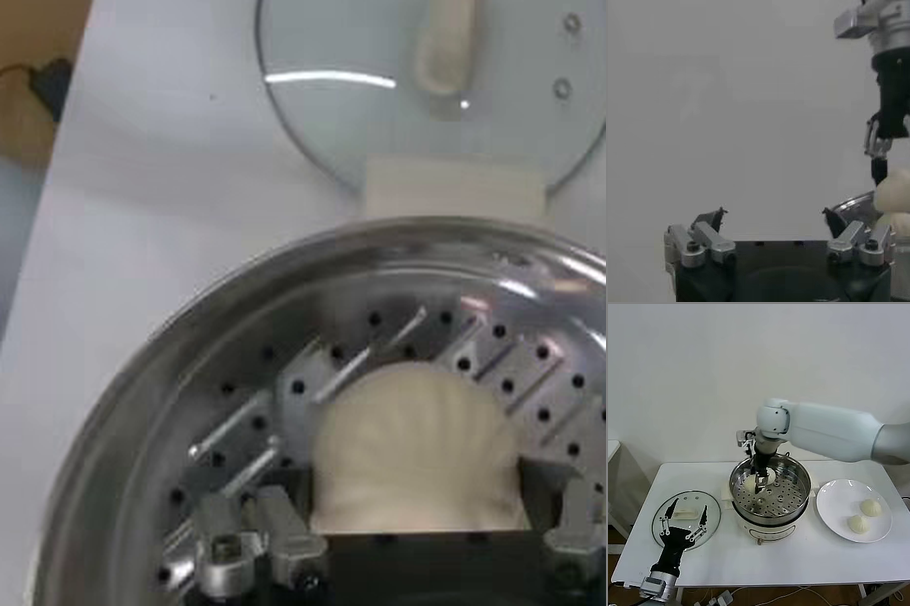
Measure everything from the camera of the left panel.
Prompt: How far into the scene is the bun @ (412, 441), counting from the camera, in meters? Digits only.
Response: 0.227

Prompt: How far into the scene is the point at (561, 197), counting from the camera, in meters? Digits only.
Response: 0.476

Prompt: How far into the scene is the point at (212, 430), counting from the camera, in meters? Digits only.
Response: 0.315

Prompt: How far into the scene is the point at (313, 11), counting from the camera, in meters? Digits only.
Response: 0.506

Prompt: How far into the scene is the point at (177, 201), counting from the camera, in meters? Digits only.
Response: 0.486

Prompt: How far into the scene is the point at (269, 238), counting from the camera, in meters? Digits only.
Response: 0.479

